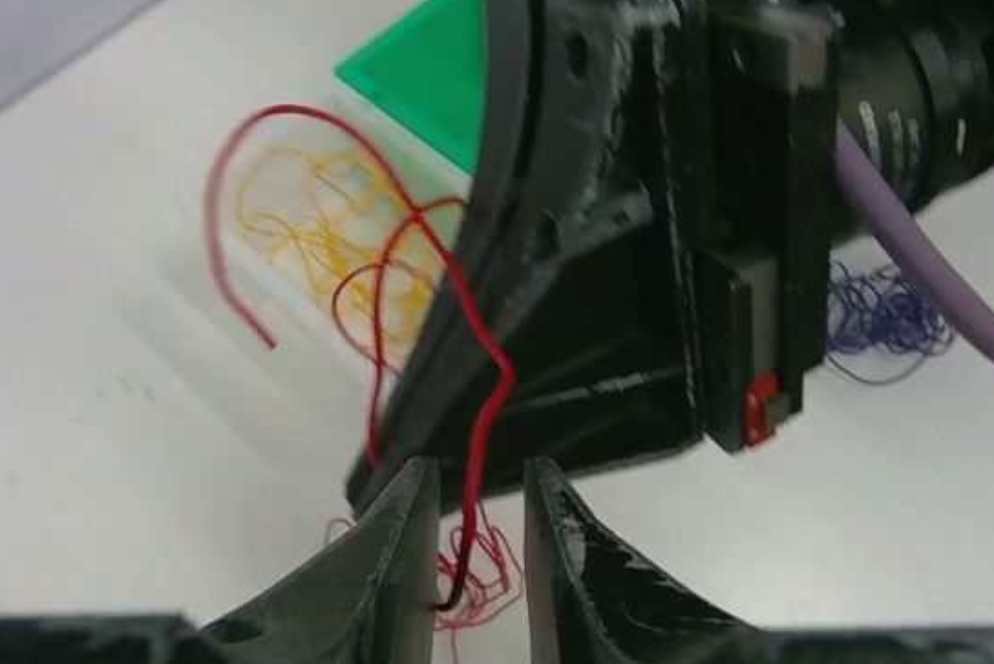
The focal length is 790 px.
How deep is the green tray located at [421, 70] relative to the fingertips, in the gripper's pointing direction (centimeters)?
38.5 cm

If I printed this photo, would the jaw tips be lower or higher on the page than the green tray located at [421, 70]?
lower

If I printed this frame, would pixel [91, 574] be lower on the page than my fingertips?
yes

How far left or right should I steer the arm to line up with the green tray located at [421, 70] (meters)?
0.039 m left

